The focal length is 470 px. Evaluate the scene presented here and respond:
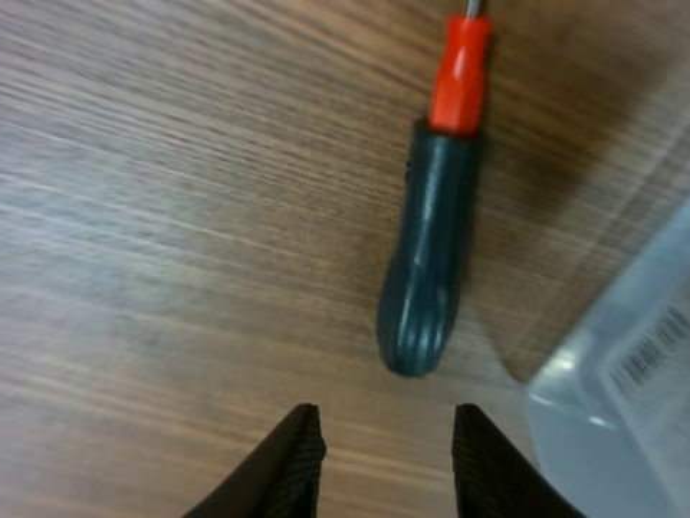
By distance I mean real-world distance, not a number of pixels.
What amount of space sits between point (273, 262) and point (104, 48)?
0.066 m

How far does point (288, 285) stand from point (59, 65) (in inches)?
3.06

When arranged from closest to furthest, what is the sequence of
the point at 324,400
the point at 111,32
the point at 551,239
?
the point at 111,32, the point at 551,239, the point at 324,400

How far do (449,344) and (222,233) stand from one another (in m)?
0.082

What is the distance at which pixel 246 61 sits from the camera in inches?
4.40

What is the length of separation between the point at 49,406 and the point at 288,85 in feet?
0.462

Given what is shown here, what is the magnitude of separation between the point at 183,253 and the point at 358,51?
7.5 cm

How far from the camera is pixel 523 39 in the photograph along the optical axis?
10.7 centimetres

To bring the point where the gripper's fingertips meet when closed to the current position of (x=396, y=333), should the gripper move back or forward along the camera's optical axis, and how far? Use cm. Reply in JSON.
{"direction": "forward", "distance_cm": 3.6}

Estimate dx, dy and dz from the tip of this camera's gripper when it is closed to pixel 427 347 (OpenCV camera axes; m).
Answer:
(0.015, -0.009, 0.037)

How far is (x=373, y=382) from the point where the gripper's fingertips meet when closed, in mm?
71

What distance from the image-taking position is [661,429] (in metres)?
0.100

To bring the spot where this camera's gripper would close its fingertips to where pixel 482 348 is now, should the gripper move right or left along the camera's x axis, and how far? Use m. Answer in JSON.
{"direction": "right", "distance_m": 0.039}

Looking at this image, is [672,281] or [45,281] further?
[45,281]

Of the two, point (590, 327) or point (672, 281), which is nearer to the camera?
point (672, 281)

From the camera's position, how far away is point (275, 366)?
16.2 cm

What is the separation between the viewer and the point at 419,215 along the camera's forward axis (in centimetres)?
11.5

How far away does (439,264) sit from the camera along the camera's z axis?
0.395ft

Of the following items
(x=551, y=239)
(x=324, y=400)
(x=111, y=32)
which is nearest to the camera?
(x=111, y=32)

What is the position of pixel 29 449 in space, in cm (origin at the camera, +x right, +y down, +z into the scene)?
(-11.6, 7.1, 18.4)

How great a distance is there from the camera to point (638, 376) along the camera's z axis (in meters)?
0.111

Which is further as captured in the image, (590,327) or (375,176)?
(590,327)

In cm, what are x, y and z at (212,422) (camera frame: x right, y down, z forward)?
(-4.8, 6.0, 17.6)

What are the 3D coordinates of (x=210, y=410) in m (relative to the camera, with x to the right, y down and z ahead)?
(-0.048, 0.055, 0.173)

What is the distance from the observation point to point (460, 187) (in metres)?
0.111

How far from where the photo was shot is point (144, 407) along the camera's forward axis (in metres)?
0.173

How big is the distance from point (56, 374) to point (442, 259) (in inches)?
5.28
